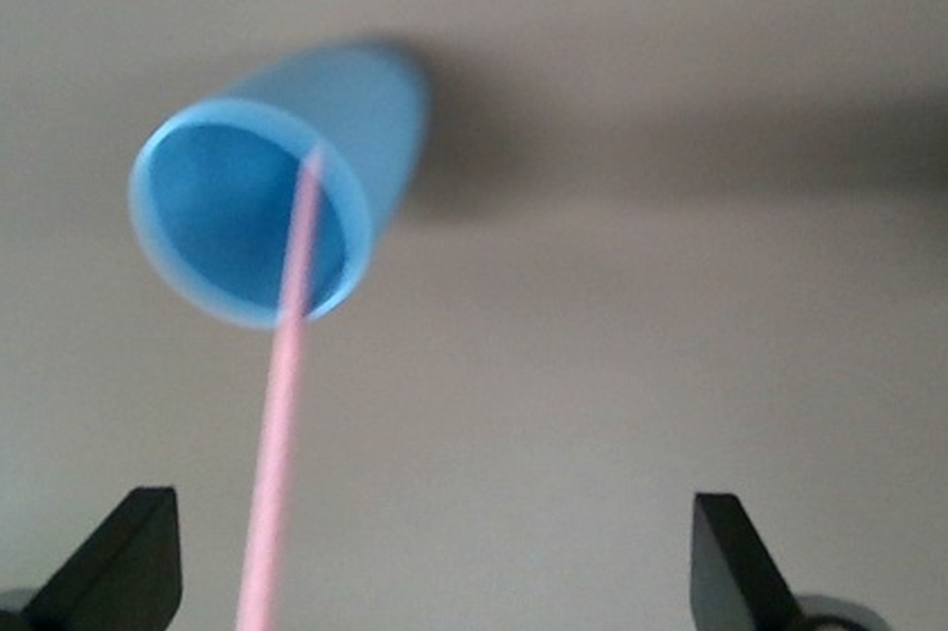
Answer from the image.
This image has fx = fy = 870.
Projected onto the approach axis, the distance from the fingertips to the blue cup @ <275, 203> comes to 15 cm.
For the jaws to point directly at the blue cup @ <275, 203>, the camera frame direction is up.
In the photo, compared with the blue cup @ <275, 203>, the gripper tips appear lower.
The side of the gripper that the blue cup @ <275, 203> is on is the left.
